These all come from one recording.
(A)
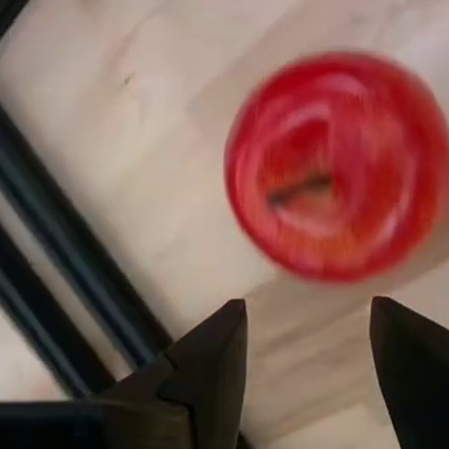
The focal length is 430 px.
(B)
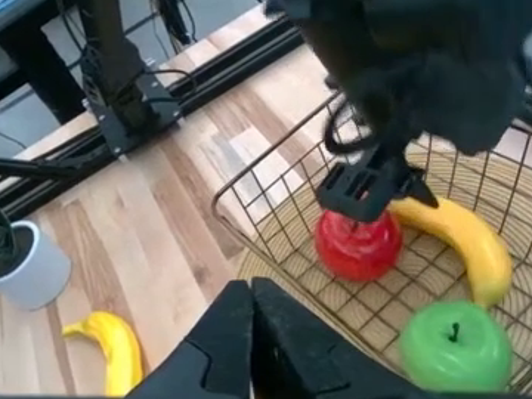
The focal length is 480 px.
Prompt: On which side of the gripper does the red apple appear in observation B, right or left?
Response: right

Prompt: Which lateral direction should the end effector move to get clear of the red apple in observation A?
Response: left

